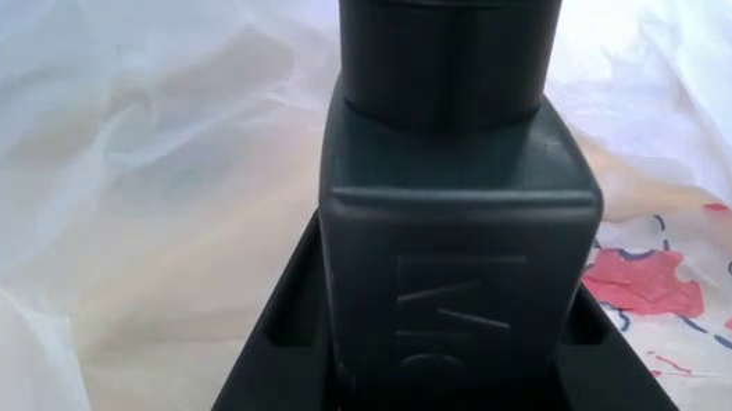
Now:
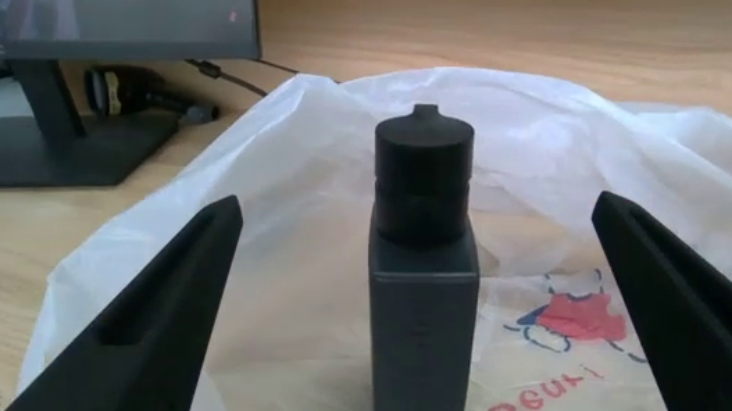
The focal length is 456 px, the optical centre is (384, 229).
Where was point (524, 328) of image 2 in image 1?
hidden
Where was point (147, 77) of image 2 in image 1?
out of view
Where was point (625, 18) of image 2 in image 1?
out of view
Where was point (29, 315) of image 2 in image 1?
out of view
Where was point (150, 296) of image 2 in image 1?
on the gripper
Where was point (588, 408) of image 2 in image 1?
out of view
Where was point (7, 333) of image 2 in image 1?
out of view
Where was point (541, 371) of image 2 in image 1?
hidden
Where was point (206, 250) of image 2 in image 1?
on the gripper
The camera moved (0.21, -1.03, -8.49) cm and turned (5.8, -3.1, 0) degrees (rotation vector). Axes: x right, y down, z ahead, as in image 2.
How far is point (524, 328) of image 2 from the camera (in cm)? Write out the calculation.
Match in image 1: hidden, so can't triangulate
Estimated depth ≈ 26.3 cm
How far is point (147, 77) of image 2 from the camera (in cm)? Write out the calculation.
Match in image 1: out of view, so can't triangulate
Estimated depth ≈ 59.6 cm
